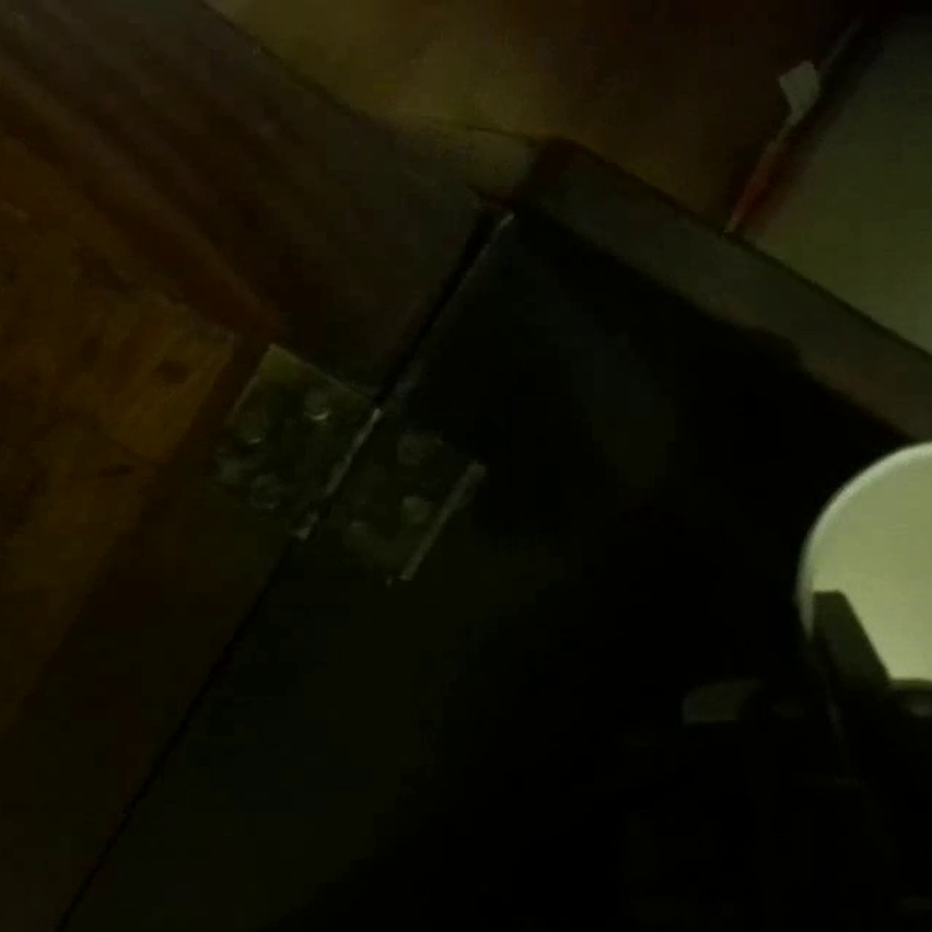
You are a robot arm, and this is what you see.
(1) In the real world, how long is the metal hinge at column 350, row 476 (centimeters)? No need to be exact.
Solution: around 7 cm
